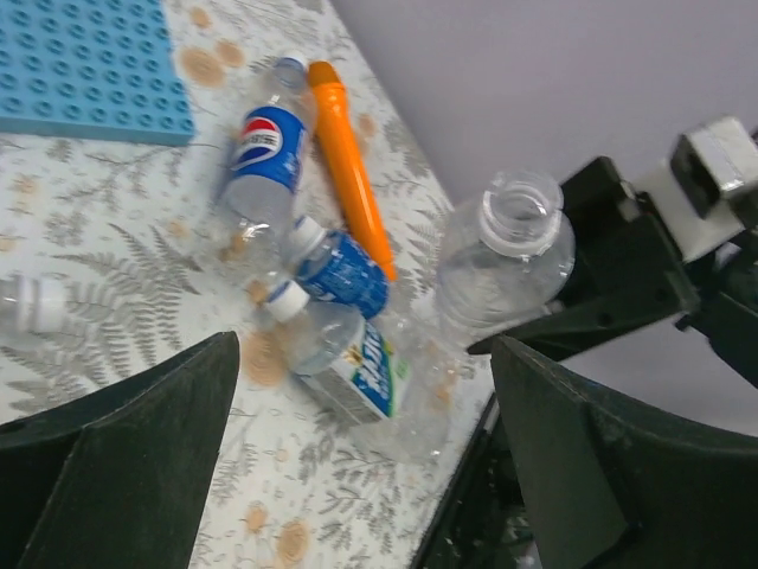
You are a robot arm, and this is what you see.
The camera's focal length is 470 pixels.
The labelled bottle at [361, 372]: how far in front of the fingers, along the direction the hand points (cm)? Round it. 10 centimeters.
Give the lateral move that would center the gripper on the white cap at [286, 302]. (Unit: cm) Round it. Left by 6 centimeters.
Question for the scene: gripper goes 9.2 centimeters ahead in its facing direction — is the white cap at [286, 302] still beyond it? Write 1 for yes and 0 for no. 1
